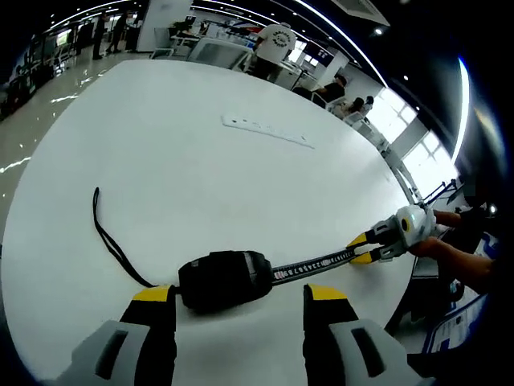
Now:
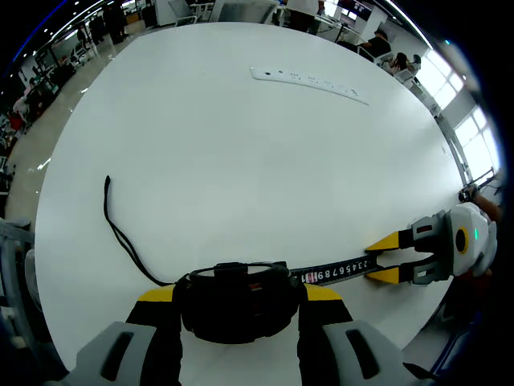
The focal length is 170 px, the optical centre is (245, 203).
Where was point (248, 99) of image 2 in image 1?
[219, 141]
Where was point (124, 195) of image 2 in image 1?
[114, 206]
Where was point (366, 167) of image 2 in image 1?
[310, 197]
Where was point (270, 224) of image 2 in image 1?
[238, 237]
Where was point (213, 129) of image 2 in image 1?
[192, 163]
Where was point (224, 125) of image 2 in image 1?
[201, 161]
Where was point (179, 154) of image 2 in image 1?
[165, 179]
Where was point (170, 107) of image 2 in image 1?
[156, 138]
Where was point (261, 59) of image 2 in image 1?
[230, 107]
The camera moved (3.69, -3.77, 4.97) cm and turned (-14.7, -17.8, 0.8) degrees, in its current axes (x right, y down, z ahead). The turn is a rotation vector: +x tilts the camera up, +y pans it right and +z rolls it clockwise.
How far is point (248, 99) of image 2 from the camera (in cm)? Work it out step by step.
In image 1: (219, 141)
Lens distortion: too large to triangulate
Depth by eye: about 23.8 cm
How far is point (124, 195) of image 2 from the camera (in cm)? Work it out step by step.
In image 1: (114, 206)
Lens distortion: too large to triangulate
Depth by eye: about 18.2 cm
